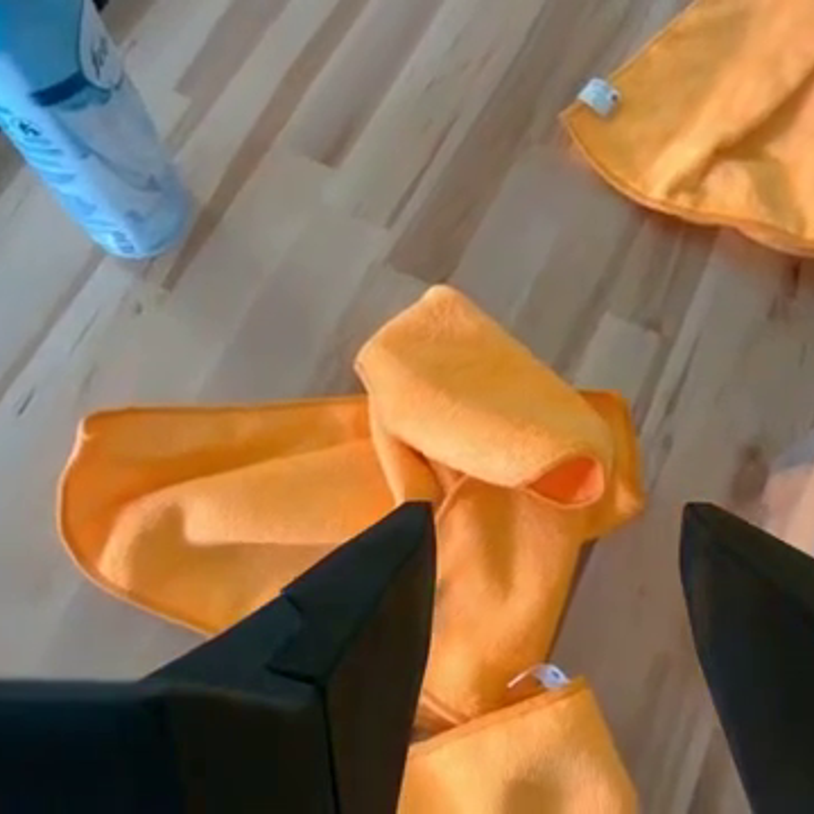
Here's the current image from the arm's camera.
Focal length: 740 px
Q1. tcp to the crumpled orange towels located at 448,489 along the approach axis, how far
Answer in a sentence.
A1. Along where the gripper points, the separation between its tips and the crumpled orange towels located at 448,489 is 8.8 in.

Q2. tool tip to the spray can located at 57,118, distance please
Answer in a sentence.
A2. The gap between the jaw tips and the spray can located at 57,118 is about 11.8 in.

Q3. Compute the lateral displacement of the crumpled orange towels located at 448,489 from the center of the fingertips. Answer in a sentence.
A3. I need to move sideways to line up with the crumpled orange towels located at 448,489, and the move is 1.4 in left.

